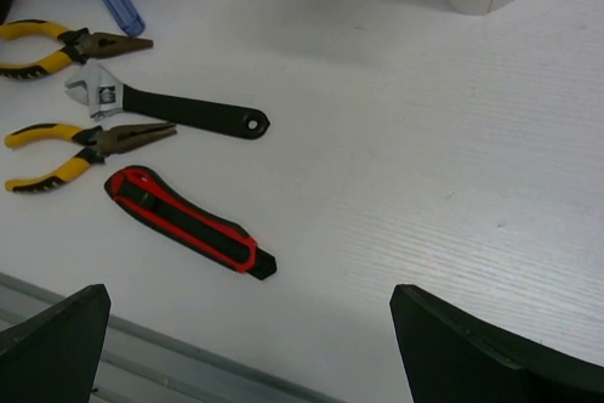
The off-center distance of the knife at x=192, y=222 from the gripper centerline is 0.04 m left.
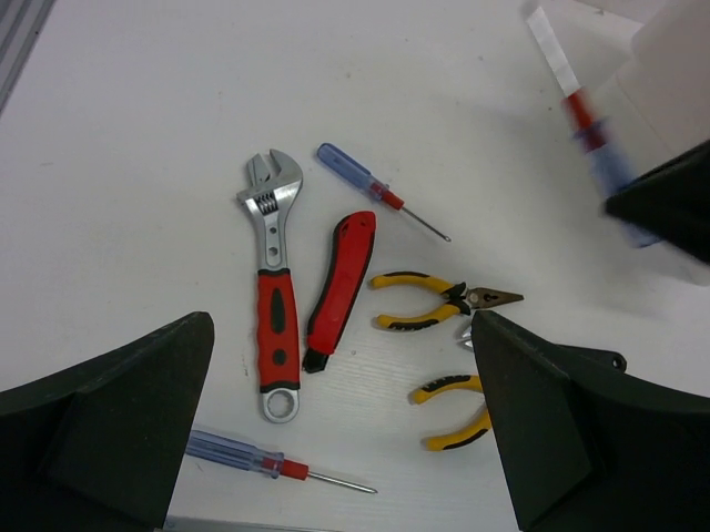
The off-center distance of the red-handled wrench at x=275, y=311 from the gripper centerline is 0.07 m left.
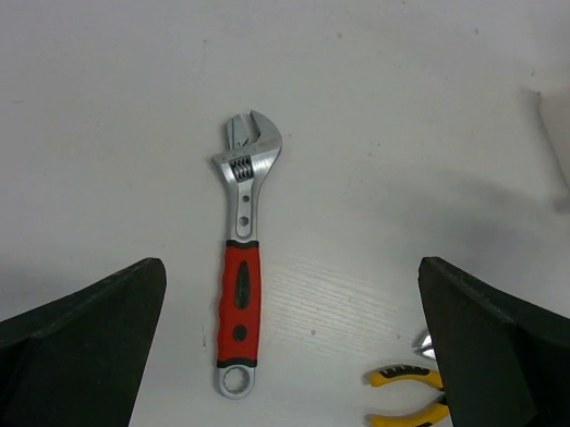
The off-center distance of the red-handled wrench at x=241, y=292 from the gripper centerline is 0.05 m left.
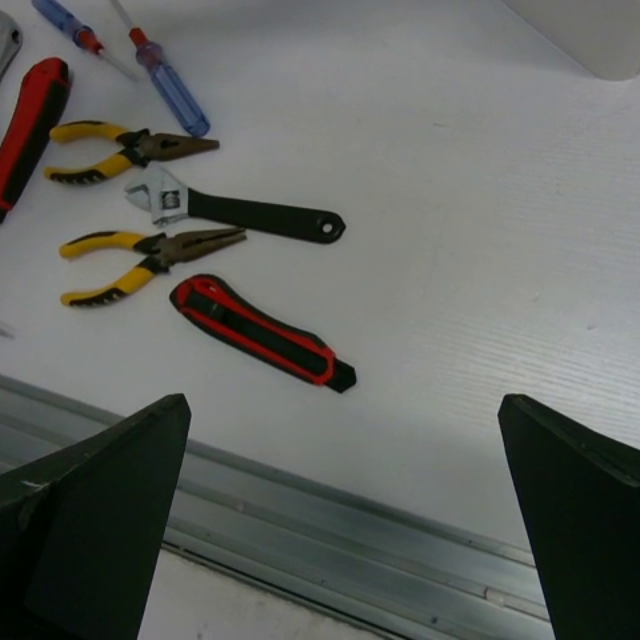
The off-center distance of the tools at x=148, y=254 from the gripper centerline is 0.16 m left.
